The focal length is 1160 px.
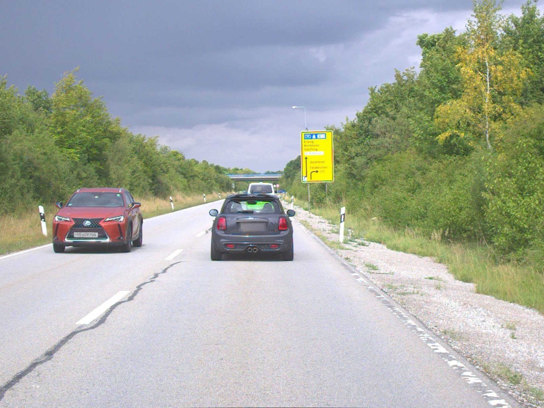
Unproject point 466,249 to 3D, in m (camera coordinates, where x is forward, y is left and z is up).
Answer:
(29.09, -4.86, -1.12)

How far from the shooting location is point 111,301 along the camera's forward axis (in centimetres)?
1510

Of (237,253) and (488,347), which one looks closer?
(488,347)

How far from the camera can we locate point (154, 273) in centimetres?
1995

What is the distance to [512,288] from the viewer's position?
18.5 metres

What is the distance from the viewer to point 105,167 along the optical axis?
225 ft

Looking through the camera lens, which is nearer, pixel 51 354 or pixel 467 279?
pixel 51 354

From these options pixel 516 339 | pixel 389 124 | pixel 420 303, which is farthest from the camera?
pixel 389 124

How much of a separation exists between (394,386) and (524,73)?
96.7ft

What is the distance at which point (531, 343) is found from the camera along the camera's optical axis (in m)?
12.0

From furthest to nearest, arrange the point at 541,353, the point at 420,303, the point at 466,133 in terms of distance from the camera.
1. the point at 466,133
2. the point at 420,303
3. the point at 541,353

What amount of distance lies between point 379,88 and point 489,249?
47451mm

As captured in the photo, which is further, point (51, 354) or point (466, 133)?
point (466, 133)

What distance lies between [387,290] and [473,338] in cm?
470

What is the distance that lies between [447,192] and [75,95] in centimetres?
3426

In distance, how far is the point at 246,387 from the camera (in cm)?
873

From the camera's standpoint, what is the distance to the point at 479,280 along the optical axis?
2169 cm

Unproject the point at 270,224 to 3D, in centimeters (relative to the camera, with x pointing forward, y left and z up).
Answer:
(2335, 4, -40)

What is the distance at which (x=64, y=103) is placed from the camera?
2782 inches

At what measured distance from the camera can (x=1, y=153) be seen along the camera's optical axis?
45615mm

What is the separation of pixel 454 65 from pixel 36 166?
19.1 metres

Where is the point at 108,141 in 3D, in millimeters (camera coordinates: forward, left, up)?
(71148, 9977, 3777)

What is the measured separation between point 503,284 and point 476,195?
12.3 meters
